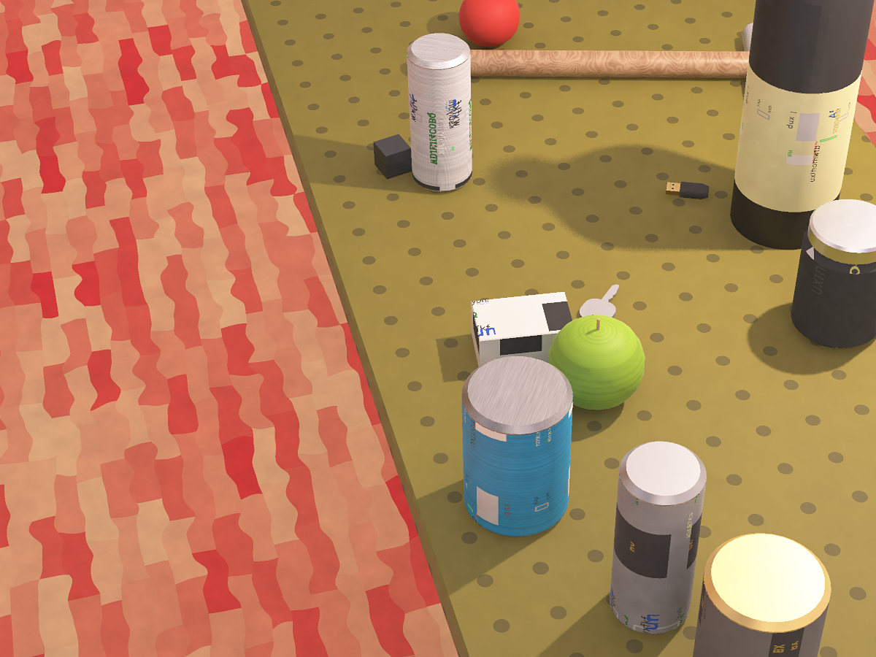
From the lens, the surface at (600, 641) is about 3.4 feet away.
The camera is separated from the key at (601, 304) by 4.2 feet.
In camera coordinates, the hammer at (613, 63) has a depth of 5.0 feet.
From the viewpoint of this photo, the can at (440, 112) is 4.4 feet away.
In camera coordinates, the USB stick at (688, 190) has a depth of 4.6 feet.
